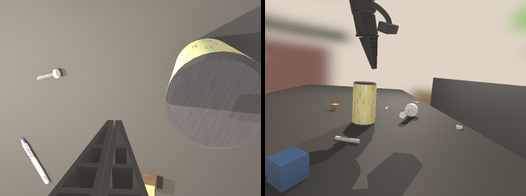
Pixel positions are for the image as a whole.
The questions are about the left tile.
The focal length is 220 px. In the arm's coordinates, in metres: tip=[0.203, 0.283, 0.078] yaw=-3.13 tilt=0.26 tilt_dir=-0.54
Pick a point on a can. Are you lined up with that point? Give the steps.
Can: at (214, 95)
Where the gripper would land: (156, 69)
Gap right in the image ~ 0.052 m
Gap up in the image ~ 0.011 m (as if seen from straight overhead; perspective puts the point's pixel below the landing spot)
Image right, in the arm's axes = (cos(yaw), sin(yaw)) = (cos(-3.13), sin(-3.13)) = (-1.000, -0.012)
Image up, in the arm's axes = (-sin(yaw), cos(yaw)) = (0.012, -1.000)
Move = gap right * image right + gap up * image up = 0.052 * (-1.000, -0.012) + 0.011 * (0.012, -1.000) = (-0.052, -0.012) m
Target = tip + move = (0.203, 0.283) + (-0.052, -0.012) = (0.151, 0.271) m
Length of the move = sqrt((-0.052)**2 + (-0.012)**2) = 0.053 m
Lined up (within 0.02 m)? 0.053 >= 0.02, so no
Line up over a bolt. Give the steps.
Bolt: at (53, 74)
Where the gripper would land: (156, 69)
Gap right in the image ~ -0.132 m
Gap up in the image ~ -0.012 m
Image right, in the arm's axes = (cos(yaw), sin(yaw)) = (cos(-3.13), sin(-3.13)) = (-1.000, -0.012)
Image up, in the arm's axes = (-sin(yaw), cos(yaw)) = (0.012, -1.000)
Move = gap right * image right + gap up * image up = -0.132 * (-1.000, -0.012) + (-0.012) * (0.012, -1.000) = (0.132, 0.014) m
Target = tip + move = (0.203, 0.283) + (0.132, 0.014) = (0.335, 0.297) m
Length of the move = sqrt(0.132**2 + 0.014**2) = 0.133 m
Lined up before moving (within 0.02 m)? 0.133 >= 0.02, so no
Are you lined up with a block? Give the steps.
Block: at (150, 183)
Where the gripper would land: (156, 69)
Gap right in the image ~ 0.002 m
Gap up in the image ~ -0.152 m
Image right, in the arm's axes = (cos(yaw), sin(yaw)) = (cos(-3.13), sin(-3.13)) = (-1.000, -0.012)
Image up, in the arm's axes = (-sin(yaw), cos(yaw)) = (0.012, -1.000)
Move = gap right * image right + gap up * image up = 0.002 * (-1.000, -0.012) + (-0.152) * (0.012, -1.000) = (-0.004, 0.152) m
Target = tip + move = (0.203, 0.283) + (-0.004, 0.152) = (0.199, 0.435) m
Length of the move = sqrt((-0.004)**2 + 0.152**2) = 0.152 m
Lined up (within 0.02 m)? 0.152 >= 0.02, so no
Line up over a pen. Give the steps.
Pen: at (35, 162)
Where the gripper would land: (156, 69)
Gap right in the image ~ -0.187 m
Gap up in the image ~ -0.161 m
Image right, in the arm's axes = (cos(yaw), sin(yaw)) = (cos(-3.13), sin(-3.13)) = (-1.000, -0.012)
Image up, in the arm's axes = (-sin(yaw), cos(yaw)) = (0.012, -1.000)
Move = gap right * image right + gap up * image up = -0.187 * (-1.000, -0.012) + (-0.161) * (0.012, -1.000) = (0.185, 0.163) m
Target = tip + move = (0.203, 0.283) + (0.185, 0.163) = (0.388, 0.446) m
Length of the move = sqrt(0.185**2 + 0.163**2) = 0.247 m
Lined up before moving (within 0.02 m)? 0.247 >= 0.02, so no
